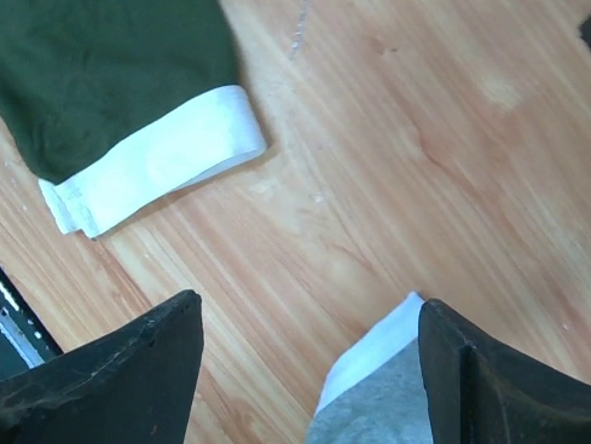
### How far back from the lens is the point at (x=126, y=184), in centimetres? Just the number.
29.4

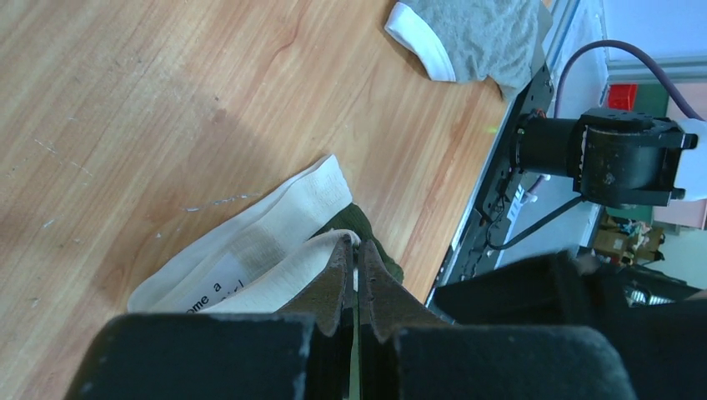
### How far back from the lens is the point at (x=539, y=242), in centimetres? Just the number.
56.6

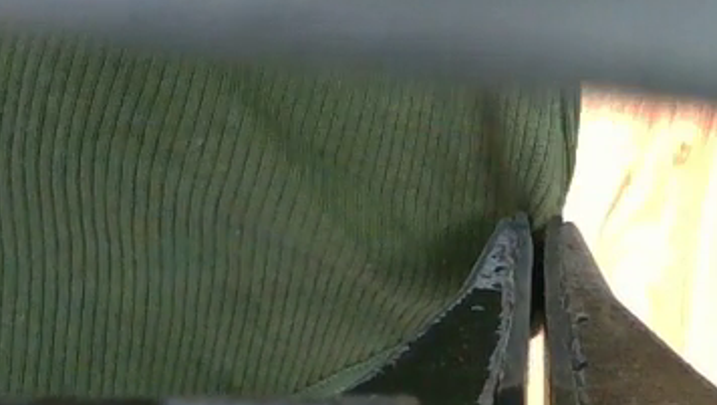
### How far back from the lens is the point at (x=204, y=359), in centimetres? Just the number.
16.6

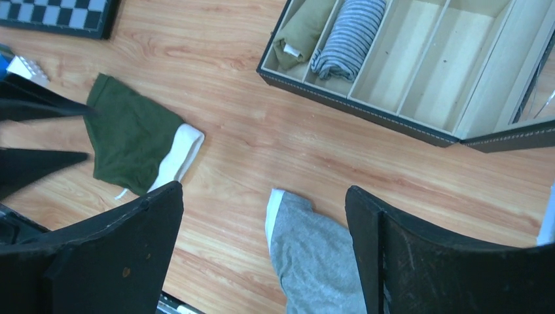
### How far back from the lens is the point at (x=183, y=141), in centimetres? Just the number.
41.6

